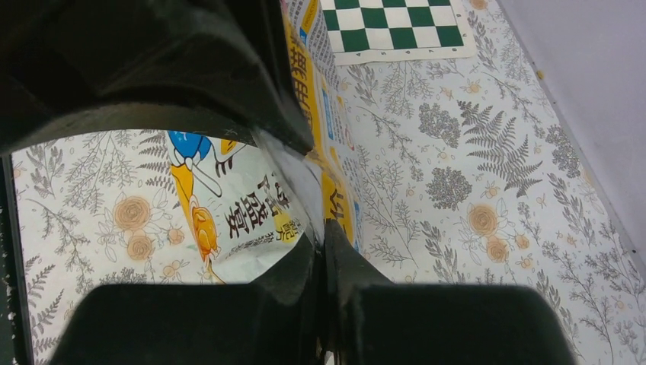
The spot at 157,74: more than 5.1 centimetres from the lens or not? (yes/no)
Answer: yes
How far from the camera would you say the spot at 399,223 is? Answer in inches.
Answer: Estimated at 16.1 inches.
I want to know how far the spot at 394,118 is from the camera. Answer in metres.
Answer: It's about 0.448 metres away.
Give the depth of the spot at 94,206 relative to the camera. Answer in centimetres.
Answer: Estimated at 37.1 centimetres.
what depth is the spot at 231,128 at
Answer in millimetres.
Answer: Around 124 millimetres.
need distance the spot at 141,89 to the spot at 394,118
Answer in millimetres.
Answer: Close to 401 millimetres.
